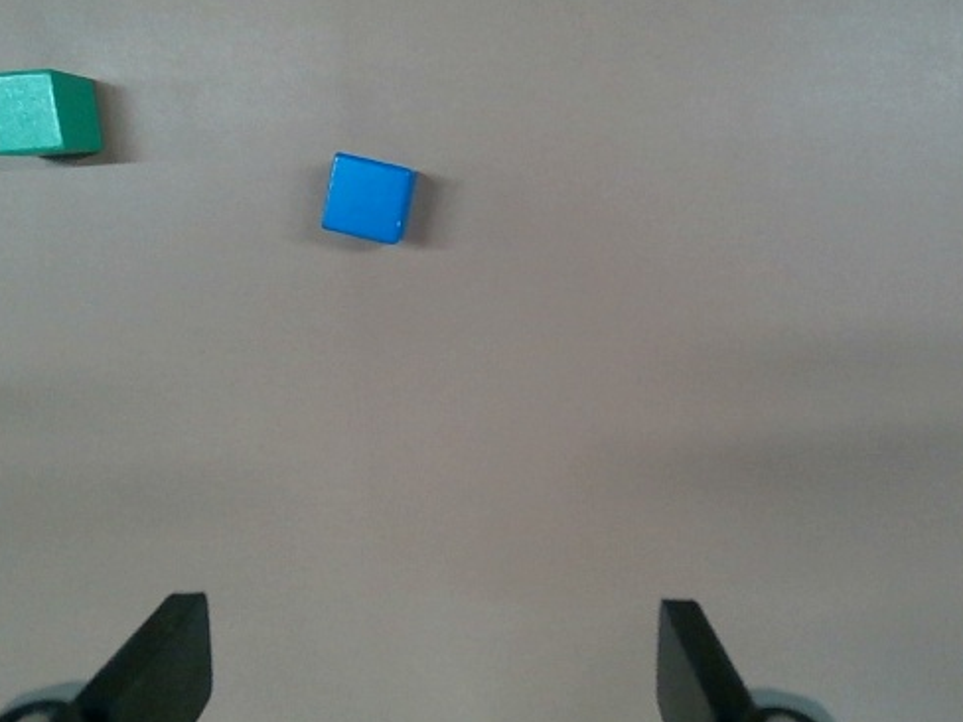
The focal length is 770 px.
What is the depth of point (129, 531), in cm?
58.8
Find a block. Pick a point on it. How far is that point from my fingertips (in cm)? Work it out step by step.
Where the fingertips would meet: pixel (442, 618), depth ≈ 16.4 cm
Block: pixel (38, 111), depth ≈ 48.2 cm
Forward = object depth − fingertip depth = 48.2 − 16.4 = 31.8 cm
Right of the fingertips ≈ -27.8 cm
Down from the fingertips ≈ -20.6 cm
Total distance = √(forward² + right² + down²) = √(31.8² + (-27.8)² + (-20.6)²) = 47.0 cm
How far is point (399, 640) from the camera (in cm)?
60.4
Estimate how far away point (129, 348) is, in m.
0.560
